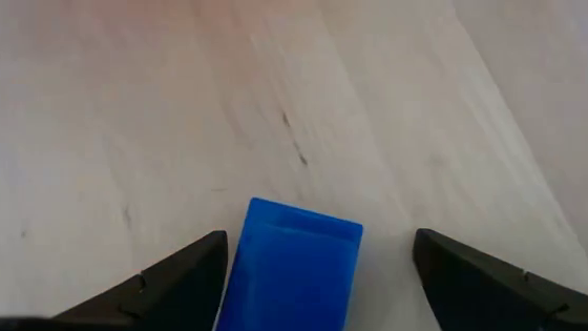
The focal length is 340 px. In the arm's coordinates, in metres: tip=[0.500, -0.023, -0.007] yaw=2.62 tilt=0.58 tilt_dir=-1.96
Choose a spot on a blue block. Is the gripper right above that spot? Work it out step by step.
Blue block: pixel (279, 327)
Going straight down, the gripper lands at: (326, 244)
Offset right in the image ≈ -0.013 m
Offset up in the image ≈ -0.024 m
Image right, in the arm's axes = (cos(yaw), sin(yaw)) = (cos(2.62), sin(2.62)) = (-0.867, 0.498)
Image up, in the arm's axes = (-sin(yaw), cos(yaw)) = (-0.498, -0.867)
Move = offset right × image right + offset up × image up = -0.013 × (-0.867, 0.498) + (-0.024) × (-0.498, -0.867) = (0.023, 0.014) m
Goal = tip + move = (0.500, -0.023) + (0.023, 0.014) = (0.523, -0.009) m
Length of the move = √(0.023² + 0.014²) = 0.027 m
Lined up (within 0.02 m)? 0.027 ≥ 0.02, so no
